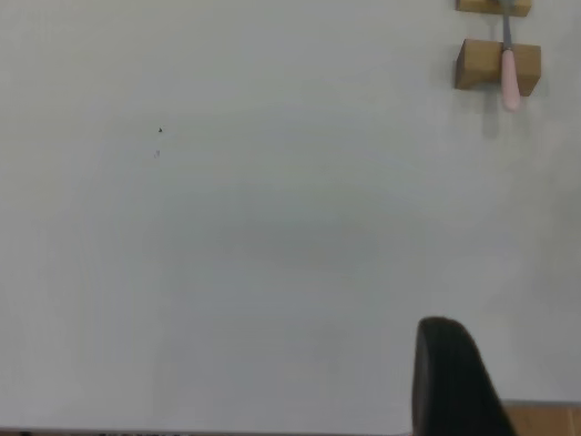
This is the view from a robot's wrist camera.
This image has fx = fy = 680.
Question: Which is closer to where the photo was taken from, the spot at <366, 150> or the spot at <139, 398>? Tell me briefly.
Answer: The spot at <139, 398> is nearer the lens.

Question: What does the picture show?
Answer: It shows a pale, mostly empty tabletop with a pink-ended utensil lying across brown blocks near the top right corner.

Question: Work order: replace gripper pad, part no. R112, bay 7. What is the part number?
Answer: R112

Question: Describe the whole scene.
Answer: A mostly bare, pale tabletop fills the view, with a few small dark specks on its left side. At the upper right, a utensil with a pink end rests on brown blocks. A dark, blurry gripper finger reaches in from the bottom right.

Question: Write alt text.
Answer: Pink-ended utensil resting on brown blocks on a pale table.

